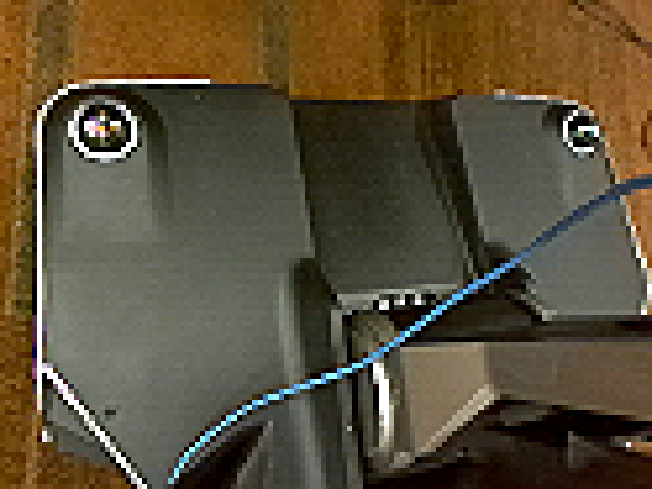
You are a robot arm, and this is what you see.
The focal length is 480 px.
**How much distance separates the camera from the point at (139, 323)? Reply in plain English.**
The point at (139, 323) lies at roughly 15.4 in from the camera.

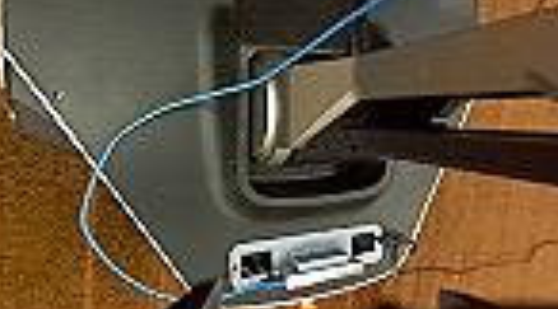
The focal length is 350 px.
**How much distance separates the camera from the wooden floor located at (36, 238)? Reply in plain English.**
The wooden floor located at (36, 238) lies at roughly 24.0 in from the camera.

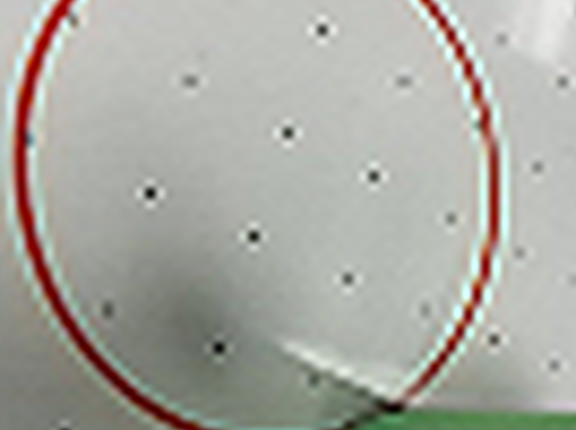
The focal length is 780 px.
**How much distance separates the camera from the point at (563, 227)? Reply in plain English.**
The point at (563, 227) lies at roughly 8.8 in from the camera.

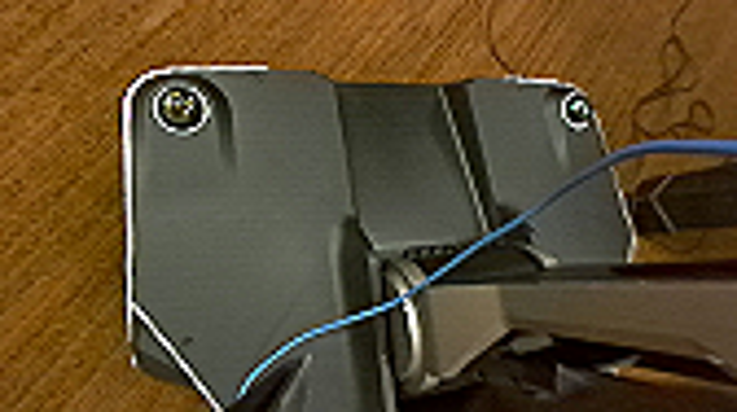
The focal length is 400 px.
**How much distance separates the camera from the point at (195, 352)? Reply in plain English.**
The point at (195, 352) lies at roughly 14.1 in from the camera.

